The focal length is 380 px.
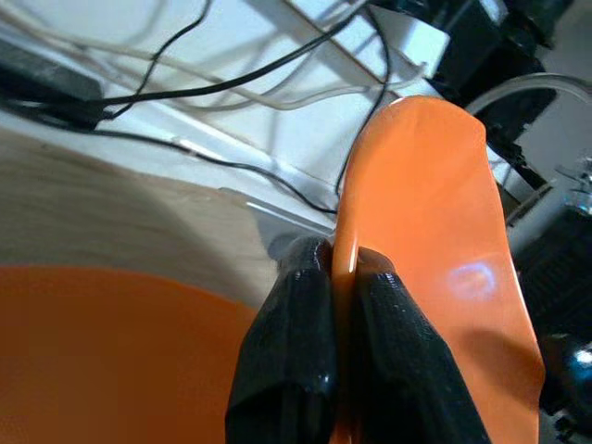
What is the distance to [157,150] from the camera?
40.6 centimetres

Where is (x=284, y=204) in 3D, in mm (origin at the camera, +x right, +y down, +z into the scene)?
(-16, -23, 511)

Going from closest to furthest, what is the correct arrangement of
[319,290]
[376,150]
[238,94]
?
1. [319,290]
2. [376,150]
3. [238,94]

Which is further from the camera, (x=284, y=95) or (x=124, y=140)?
(x=284, y=95)

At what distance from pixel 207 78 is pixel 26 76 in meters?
0.165

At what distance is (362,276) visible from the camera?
0.074 m

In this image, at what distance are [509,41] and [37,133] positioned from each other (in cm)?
70.7

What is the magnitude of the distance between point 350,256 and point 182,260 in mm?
245

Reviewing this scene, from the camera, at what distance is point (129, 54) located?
37.5 cm

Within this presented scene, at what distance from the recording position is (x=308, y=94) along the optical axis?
18.77 inches

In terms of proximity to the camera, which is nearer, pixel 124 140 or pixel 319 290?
pixel 319 290

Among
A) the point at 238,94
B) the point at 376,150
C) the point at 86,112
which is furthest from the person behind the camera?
the point at 238,94

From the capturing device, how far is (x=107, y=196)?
303mm

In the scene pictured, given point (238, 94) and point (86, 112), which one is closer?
point (86, 112)

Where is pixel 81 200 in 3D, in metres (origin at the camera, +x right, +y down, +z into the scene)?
(-0.163, -0.016, 0.281)

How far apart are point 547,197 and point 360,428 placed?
754 millimetres

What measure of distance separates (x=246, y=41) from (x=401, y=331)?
41.2 centimetres

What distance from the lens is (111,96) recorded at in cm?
38.0

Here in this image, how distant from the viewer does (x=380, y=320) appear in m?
0.065

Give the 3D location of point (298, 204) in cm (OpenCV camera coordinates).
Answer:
(0.3, -2.4, 54.3)

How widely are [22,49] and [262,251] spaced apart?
28.7cm

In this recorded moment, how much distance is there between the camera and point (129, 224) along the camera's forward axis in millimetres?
293

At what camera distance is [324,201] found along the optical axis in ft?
1.938
